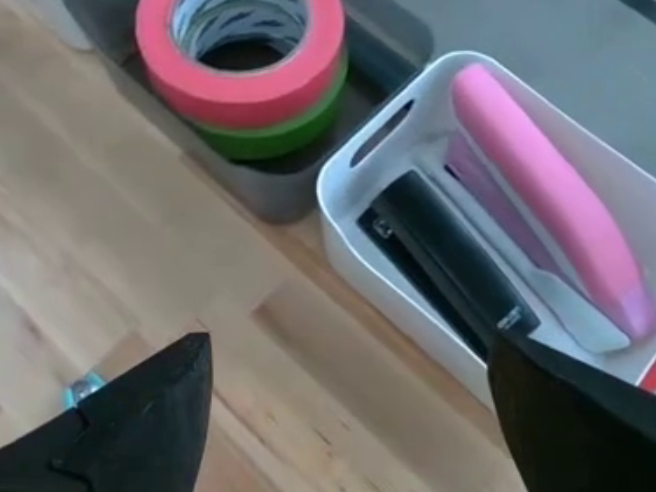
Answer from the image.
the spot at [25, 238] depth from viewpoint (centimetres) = 35.0
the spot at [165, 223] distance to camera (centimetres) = 36.1
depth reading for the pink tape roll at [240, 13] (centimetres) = 36.6
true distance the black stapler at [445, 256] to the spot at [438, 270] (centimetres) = 0.9
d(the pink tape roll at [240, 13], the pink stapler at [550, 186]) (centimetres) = 22.0
